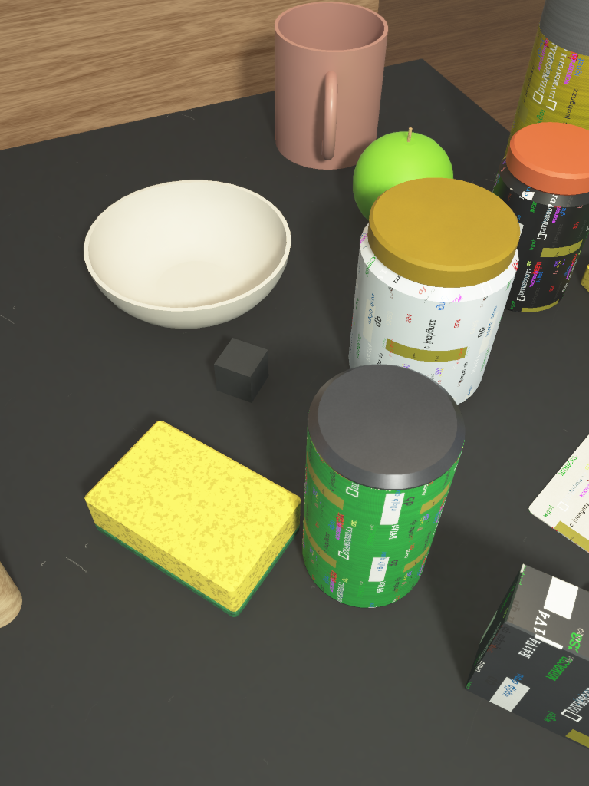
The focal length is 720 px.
### How far off is the bowl at pixel (188, 252) from the jar at pixel (434, 280)? Round it. Tell me briefly.
Best guess: 24 cm.

### Work out how far the can at pixel (376, 480) is from point (401, 325). Round it. Answer in a sentence.
It's about 14 cm.

### Quick one: depth of the bowl at pixel (188, 252)? Round it. Tell me briefly.
Looks like 55 cm.

### Who is nearer to the camera, point (260, 199) or the jar at pixel (434, 280)? Answer in a sentence.
The jar at pixel (434, 280) is nearer.

